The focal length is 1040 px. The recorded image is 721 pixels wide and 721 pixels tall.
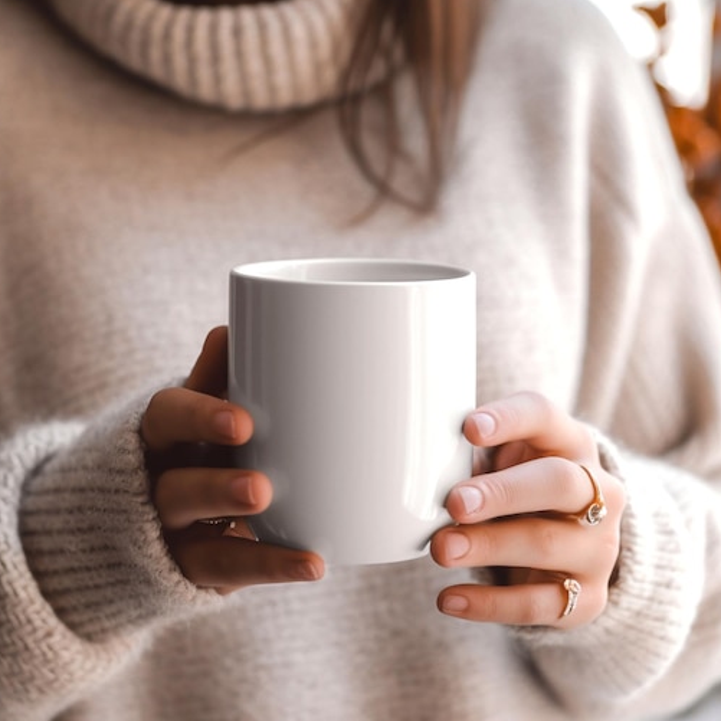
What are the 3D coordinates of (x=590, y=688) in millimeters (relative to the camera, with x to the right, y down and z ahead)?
(172, 245, 782)

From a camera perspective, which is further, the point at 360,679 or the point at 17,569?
the point at 360,679

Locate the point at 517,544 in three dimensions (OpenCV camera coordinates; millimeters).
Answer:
(83, 98, 554)

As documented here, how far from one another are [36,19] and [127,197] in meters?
0.23

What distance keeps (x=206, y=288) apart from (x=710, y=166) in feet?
2.71

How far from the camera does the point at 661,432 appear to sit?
939 mm

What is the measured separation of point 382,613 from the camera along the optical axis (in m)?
0.81

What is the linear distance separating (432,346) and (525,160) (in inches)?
18.8

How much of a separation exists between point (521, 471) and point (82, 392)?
1.38 feet

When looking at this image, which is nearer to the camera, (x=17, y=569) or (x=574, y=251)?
(x=17, y=569)

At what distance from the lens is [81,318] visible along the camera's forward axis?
0.83 meters

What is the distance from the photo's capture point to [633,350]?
3.07 feet

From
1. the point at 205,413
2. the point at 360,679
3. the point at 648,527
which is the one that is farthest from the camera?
the point at 360,679

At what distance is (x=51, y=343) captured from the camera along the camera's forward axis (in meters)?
0.85

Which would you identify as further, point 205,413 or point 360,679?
point 360,679

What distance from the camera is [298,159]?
0.90 metres

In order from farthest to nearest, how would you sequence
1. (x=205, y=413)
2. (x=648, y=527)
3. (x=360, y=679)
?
(x=360, y=679) > (x=648, y=527) > (x=205, y=413)

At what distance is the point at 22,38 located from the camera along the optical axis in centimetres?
96

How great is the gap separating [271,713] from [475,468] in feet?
1.02

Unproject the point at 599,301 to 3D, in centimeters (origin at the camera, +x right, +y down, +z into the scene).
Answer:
(21, -5, 92)

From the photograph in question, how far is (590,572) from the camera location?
60 centimetres

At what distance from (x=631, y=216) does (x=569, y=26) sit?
0.63 ft

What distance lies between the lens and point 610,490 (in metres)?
0.59
